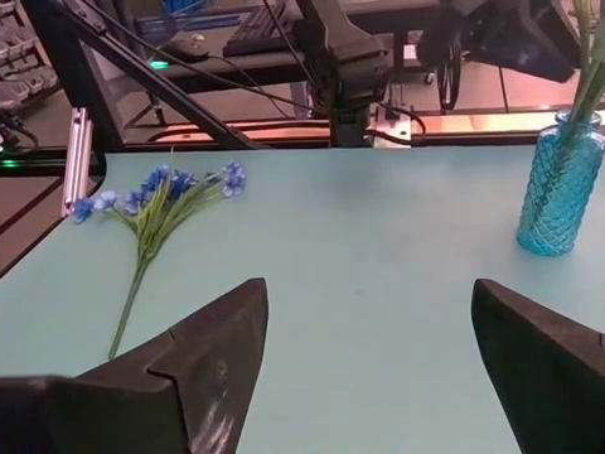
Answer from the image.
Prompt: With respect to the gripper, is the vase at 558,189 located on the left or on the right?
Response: Right

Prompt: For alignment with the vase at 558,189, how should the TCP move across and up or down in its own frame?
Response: Right 19.1 centimetres; down 4.0 centimetres

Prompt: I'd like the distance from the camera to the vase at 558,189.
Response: 36.6 centimetres

